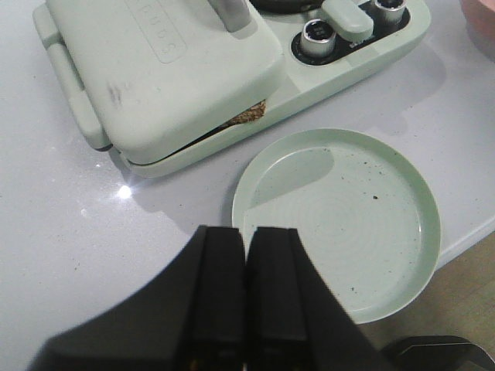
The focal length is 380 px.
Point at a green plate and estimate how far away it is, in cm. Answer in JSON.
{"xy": [360, 205], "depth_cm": 36.2}
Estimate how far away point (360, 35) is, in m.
0.340
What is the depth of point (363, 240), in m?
0.346
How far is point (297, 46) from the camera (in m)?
0.383
